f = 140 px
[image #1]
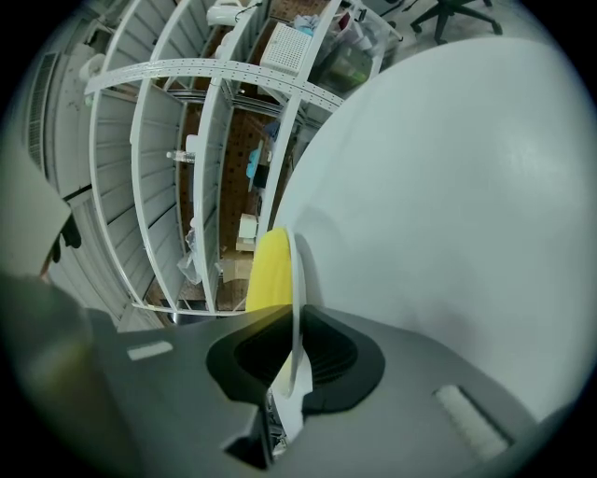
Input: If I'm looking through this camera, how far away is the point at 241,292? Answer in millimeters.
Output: 2088 mm
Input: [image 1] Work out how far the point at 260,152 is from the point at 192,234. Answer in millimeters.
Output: 701 mm
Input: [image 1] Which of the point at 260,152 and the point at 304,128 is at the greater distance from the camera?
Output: The point at 304,128
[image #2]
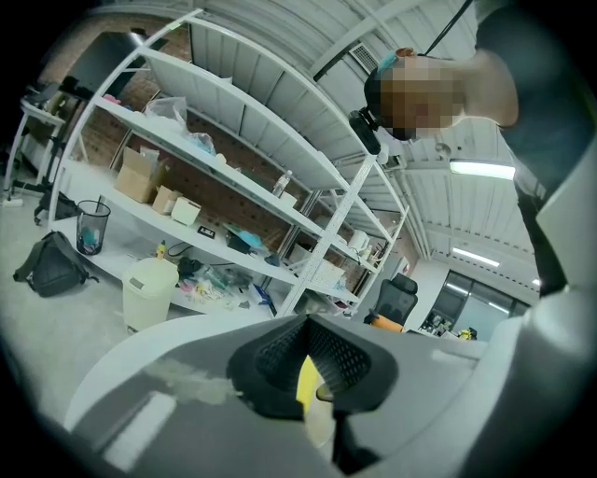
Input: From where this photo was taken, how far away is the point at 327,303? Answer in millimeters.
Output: 1367 mm
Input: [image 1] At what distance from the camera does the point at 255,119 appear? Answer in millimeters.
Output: 981 mm
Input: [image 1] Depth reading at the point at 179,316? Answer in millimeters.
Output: 1438 mm
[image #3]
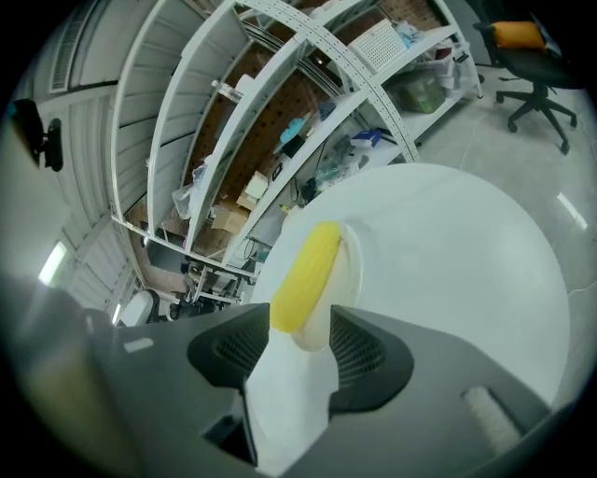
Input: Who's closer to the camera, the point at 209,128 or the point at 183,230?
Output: The point at 209,128
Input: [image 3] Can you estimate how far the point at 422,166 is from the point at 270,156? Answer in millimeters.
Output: 1409 mm
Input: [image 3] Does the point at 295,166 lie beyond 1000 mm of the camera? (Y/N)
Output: N
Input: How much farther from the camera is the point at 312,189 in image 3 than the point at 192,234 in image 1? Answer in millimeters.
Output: 402 mm
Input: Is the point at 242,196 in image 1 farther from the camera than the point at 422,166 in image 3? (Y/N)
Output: Y
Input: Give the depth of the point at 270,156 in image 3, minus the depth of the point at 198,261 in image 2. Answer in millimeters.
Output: 179 mm
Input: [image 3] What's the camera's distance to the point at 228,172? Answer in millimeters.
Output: 1319 mm
